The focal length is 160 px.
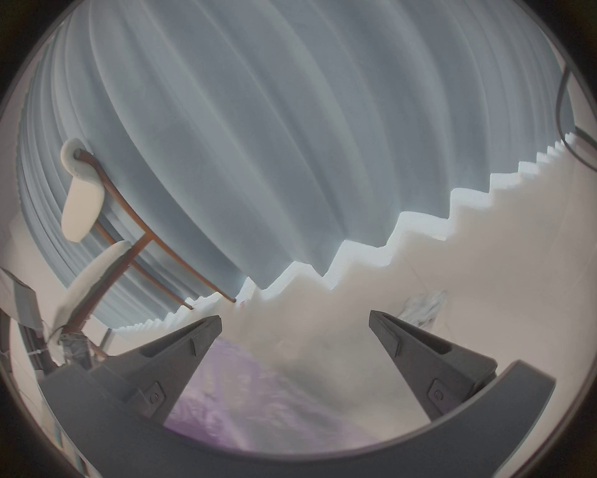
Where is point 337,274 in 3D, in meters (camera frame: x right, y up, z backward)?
(0.116, -0.098, -0.444)

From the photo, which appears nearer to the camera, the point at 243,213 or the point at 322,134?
the point at 322,134

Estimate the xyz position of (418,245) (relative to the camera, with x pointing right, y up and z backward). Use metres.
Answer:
(0.321, -0.015, -0.361)

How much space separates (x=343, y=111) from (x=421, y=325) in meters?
0.37

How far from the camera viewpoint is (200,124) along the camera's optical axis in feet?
0.91

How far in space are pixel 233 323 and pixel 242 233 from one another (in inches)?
12.79

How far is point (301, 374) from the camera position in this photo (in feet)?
0.93

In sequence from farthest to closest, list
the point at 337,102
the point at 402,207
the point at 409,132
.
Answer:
the point at 402,207, the point at 409,132, the point at 337,102

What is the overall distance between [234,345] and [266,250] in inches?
12.51

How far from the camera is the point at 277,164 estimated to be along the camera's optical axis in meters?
0.30

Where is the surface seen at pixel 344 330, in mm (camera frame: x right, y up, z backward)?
(104, -199, -318)

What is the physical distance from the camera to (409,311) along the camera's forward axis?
9.63 inches

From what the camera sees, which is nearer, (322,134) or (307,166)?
(322,134)

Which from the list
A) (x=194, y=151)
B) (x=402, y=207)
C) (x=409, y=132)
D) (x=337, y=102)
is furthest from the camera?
(x=402, y=207)

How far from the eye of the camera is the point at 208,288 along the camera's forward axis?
0.63 m

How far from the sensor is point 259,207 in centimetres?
40.0

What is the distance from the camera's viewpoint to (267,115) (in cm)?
28.7

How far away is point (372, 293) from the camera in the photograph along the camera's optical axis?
346 millimetres

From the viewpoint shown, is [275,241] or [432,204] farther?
[275,241]

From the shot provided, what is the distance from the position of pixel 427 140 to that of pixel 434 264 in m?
0.28

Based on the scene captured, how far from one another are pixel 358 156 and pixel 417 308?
291 mm

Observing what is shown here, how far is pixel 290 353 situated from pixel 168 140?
58.2 centimetres

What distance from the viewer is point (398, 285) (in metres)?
0.32
